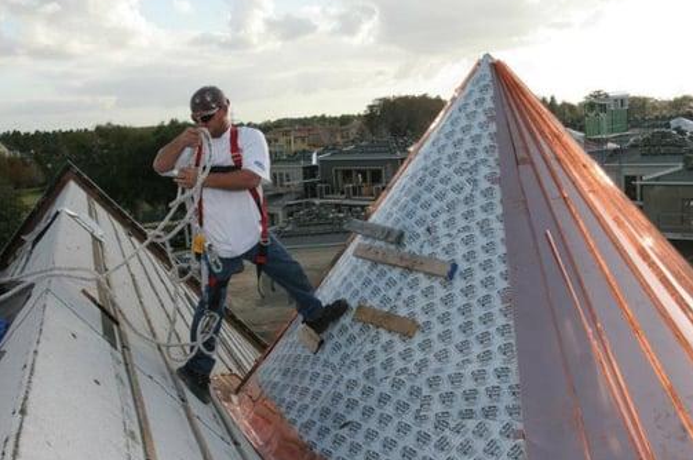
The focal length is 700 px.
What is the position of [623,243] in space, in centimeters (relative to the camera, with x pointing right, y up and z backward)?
(152, -7, -380)

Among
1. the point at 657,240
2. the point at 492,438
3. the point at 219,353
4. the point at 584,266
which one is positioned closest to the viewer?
the point at 492,438

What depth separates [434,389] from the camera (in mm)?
3292

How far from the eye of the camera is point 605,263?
358 centimetres

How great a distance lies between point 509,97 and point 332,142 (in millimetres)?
75187

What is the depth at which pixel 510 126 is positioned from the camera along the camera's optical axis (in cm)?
411

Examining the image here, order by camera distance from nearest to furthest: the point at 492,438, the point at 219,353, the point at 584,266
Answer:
the point at 492,438 < the point at 584,266 < the point at 219,353

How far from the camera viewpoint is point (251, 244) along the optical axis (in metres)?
3.93

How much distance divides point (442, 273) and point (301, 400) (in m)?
1.15

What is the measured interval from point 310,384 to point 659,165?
28.1 m

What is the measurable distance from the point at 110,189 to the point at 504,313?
40686 millimetres

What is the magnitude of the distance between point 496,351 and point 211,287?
172 cm

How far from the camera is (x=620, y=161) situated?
2863 cm

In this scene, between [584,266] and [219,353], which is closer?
[584,266]

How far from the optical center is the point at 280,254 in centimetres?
412

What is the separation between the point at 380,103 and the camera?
7284 centimetres

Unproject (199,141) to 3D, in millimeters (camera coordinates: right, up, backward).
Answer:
(-793, 479, -3778)

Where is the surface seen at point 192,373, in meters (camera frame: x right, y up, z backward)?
(-0.91, -0.85, -4.14)

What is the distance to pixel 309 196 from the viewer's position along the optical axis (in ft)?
148

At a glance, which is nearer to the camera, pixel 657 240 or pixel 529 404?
pixel 529 404

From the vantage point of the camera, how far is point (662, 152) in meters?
29.8

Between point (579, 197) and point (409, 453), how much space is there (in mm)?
1722

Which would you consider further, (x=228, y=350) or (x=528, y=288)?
(x=228, y=350)
